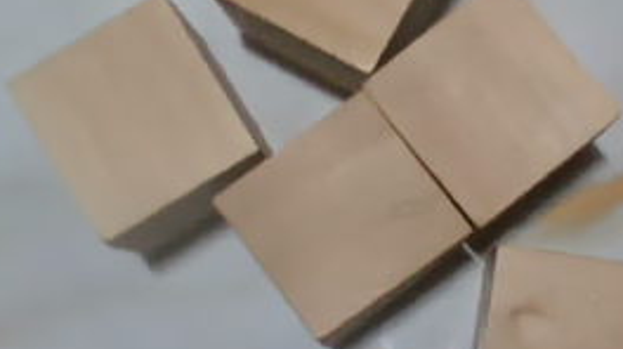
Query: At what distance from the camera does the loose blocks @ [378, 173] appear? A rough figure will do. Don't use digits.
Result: twenty-eight centimetres
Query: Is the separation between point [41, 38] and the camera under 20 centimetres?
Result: no
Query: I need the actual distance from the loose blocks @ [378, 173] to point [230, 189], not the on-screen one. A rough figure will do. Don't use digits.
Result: four centimetres
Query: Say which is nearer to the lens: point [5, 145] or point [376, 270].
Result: point [376, 270]
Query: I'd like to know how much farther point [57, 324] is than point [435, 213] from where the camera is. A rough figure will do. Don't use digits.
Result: five centimetres
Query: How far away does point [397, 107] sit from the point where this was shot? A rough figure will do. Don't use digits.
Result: twenty-eight centimetres
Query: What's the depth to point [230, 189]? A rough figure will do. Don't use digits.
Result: twenty-eight centimetres
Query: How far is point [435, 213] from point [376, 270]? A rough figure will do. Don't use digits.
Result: two centimetres
